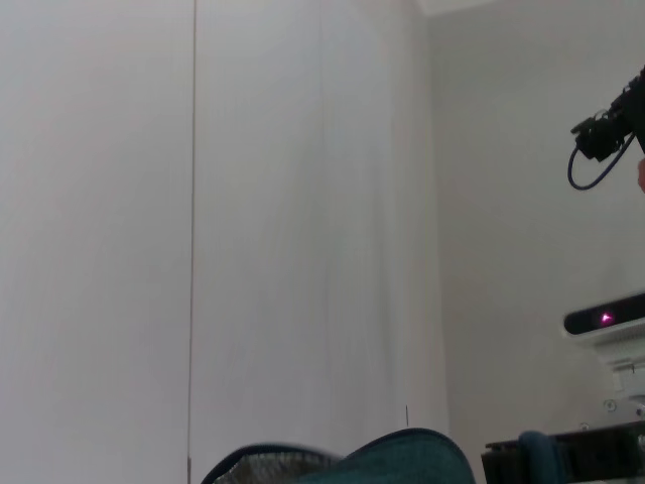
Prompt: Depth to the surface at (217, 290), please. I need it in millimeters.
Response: Its depth is about 693 mm.

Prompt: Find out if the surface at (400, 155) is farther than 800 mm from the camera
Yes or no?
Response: yes

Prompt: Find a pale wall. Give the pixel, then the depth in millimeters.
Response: (303, 202), 909 mm

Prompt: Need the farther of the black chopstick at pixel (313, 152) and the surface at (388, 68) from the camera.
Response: The camera can't see the black chopstick from here.

